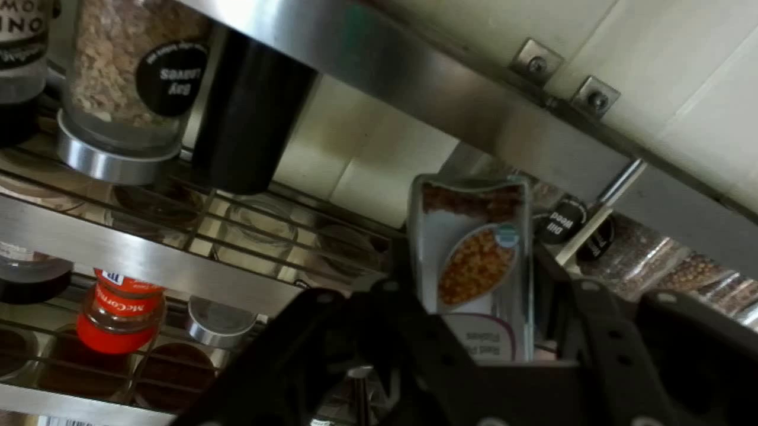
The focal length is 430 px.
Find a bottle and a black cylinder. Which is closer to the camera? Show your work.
Bottle: at (122, 314), depth ≈ 24.9 cm
Black cylinder: at (262, 80), depth ≈ 17.0 cm
Compare the depths: 17.0 < 24.9
Answer: black cylinder
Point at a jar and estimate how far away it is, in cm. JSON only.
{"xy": [628, 256], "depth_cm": 23.2}
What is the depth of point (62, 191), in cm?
18.7
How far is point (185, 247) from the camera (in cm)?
19.7
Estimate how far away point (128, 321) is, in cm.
25.3
